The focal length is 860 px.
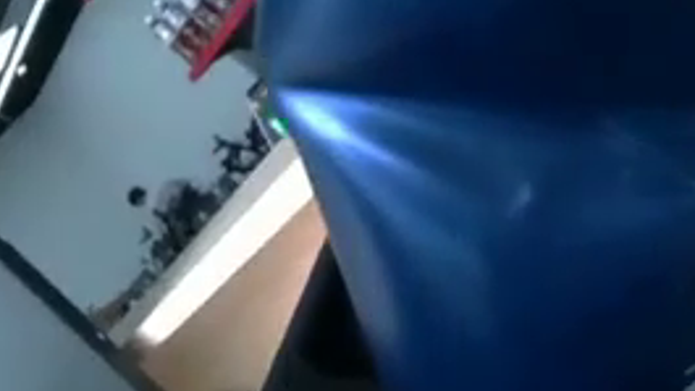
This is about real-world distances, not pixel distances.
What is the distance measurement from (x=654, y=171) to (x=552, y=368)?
17mm

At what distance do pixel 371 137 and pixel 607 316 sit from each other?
2.0 centimetres

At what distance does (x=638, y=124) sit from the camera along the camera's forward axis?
0.167ft

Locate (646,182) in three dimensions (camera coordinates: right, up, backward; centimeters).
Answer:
(1.9, 0.1, -5.1)

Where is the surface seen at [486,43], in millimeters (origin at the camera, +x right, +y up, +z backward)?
(8, 9, -51)

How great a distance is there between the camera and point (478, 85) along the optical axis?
0.053 meters

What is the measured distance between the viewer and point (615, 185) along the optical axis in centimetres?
5.2

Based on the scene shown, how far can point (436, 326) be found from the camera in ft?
0.199

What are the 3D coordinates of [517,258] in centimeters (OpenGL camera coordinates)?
(1.1, -0.4, -5.5)

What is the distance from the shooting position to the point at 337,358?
8.5 centimetres

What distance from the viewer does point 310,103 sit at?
0.058m

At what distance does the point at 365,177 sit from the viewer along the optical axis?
57 millimetres

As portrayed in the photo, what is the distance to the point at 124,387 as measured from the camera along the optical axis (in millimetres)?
611

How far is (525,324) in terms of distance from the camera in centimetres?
5.8
